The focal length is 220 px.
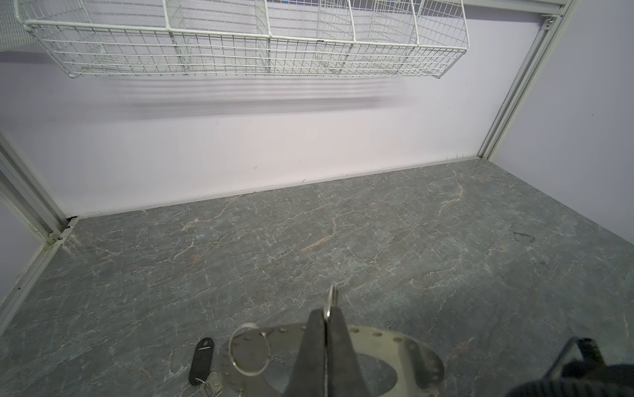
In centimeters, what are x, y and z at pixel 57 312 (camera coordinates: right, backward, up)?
(-36.6, -30.9, -15.2)

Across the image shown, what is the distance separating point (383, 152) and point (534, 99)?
1.547 feet

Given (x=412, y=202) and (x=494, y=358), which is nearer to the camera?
(x=494, y=358)

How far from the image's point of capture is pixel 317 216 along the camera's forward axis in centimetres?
48.7

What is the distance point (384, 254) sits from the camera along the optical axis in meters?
0.419

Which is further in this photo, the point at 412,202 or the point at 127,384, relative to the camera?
the point at 412,202

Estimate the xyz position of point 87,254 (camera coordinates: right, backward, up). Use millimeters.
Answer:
(-401, -380, -95)

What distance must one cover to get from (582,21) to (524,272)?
616mm

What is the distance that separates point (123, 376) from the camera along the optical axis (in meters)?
0.261

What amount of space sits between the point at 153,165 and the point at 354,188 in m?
0.450

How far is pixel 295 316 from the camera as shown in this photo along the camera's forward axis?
324 mm

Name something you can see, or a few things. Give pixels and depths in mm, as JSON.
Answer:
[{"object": "black oval plastic tag", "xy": [201, 357], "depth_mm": 278}]

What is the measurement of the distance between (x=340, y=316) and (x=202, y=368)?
283 millimetres

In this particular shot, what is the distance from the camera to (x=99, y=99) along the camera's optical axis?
1.243 feet

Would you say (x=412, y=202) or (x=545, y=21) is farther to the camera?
(x=545, y=21)

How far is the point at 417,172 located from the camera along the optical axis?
65.5cm

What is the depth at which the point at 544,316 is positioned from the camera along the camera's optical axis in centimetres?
34.8

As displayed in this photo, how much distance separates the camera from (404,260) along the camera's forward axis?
41.1 cm
